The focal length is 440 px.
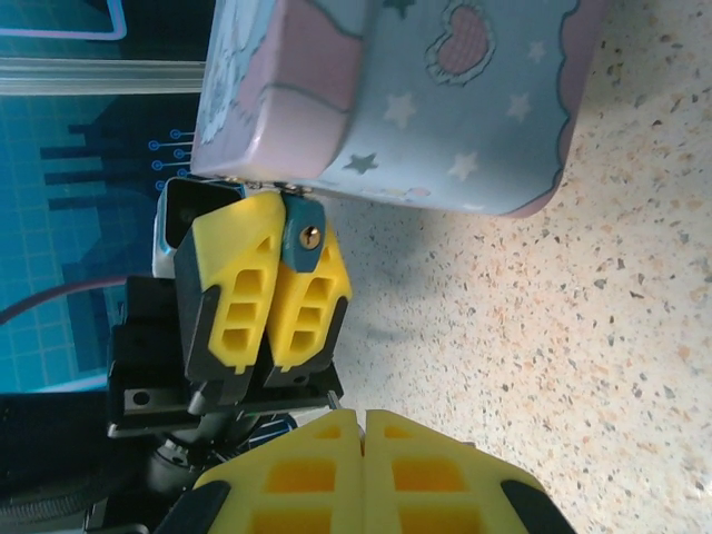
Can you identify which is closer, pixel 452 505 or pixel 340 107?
pixel 452 505

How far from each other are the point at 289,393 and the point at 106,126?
2.435 ft

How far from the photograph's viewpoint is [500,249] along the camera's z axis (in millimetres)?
178

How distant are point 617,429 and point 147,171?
793 millimetres

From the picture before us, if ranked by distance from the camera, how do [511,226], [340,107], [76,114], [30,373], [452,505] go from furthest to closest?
1. [76,114]
2. [30,373]
3. [511,226]
4. [340,107]
5. [452,505]

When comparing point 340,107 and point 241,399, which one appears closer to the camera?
point 340,107

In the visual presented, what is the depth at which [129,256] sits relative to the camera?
0.726m

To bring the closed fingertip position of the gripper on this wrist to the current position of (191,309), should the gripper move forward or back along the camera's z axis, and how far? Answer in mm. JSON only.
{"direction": "forward", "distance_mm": 62}

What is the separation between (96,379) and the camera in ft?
2.243

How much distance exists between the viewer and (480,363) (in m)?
0.203

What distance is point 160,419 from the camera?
6.78 inches

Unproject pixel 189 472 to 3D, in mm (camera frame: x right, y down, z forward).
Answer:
(-86, 103, 221)

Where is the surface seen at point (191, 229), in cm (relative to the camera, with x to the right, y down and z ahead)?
(-6.2, -1.6, 16.3)

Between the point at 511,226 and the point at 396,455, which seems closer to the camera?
the point at 396,455

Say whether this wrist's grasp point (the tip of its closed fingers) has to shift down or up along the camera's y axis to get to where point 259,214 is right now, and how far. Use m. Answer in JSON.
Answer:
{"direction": "up", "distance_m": 0.055}

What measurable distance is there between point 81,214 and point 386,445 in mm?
793

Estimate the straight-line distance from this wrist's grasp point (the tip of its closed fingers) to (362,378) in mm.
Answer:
265

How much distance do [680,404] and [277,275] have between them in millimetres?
133

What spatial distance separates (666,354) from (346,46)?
11.8 cm

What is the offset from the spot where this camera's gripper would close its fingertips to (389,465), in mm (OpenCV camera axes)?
(4, -4, -25)

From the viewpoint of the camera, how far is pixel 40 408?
0.208 m

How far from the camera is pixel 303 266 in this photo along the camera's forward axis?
0.509 ft

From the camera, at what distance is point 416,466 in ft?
0.234

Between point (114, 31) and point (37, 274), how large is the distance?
1.293 ft

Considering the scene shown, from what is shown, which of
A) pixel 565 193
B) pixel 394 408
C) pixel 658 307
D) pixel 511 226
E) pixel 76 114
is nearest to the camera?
pixel 658 307

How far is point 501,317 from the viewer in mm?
184

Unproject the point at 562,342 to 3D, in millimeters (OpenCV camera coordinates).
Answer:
(74, 25, 156)
